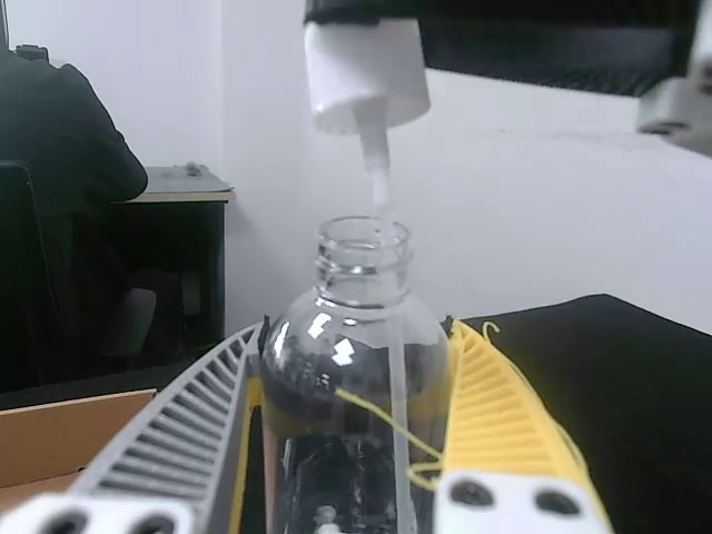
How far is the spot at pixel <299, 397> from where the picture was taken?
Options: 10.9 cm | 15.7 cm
10.9 cm
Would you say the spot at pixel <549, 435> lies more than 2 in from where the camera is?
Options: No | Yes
Yes
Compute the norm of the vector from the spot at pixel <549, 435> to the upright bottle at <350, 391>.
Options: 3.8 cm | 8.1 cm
3.8 cm
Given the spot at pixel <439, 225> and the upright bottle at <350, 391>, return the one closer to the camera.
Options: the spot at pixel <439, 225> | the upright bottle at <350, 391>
the upright bottle at <350, 391>
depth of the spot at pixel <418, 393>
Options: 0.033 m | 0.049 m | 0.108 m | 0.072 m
0.108 m
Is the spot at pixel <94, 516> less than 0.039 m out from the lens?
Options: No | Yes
No
